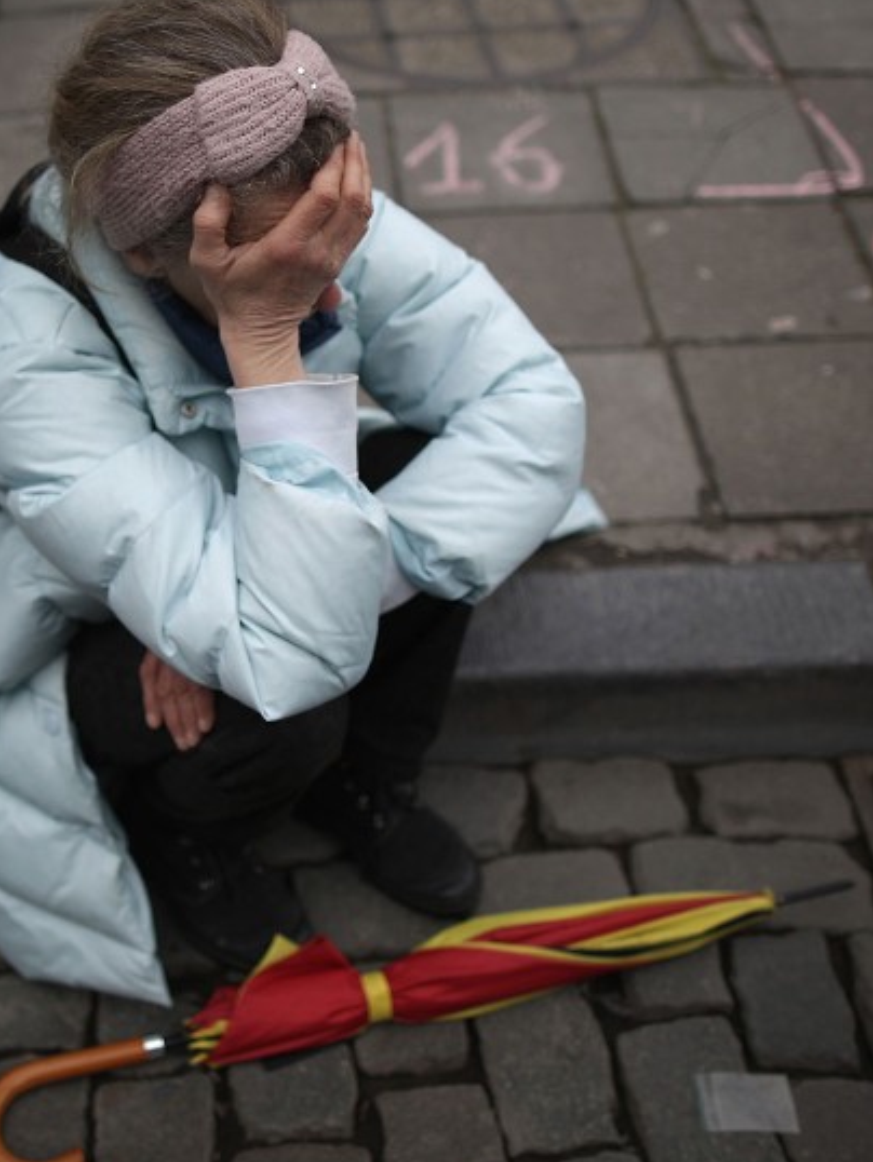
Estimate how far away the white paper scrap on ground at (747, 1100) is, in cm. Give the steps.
Edge pixels: (697, 1102), (795, 1104)
Real size: about 14.6 cm
Apparent size = sqrt((795 - 697)^2 + (1104 - 1102)^2) = 98 px
Focal length: about 1580 px
Depth = focal length * real size / apparent size = 1580 * 14.6 / 98 = 235.4 cm
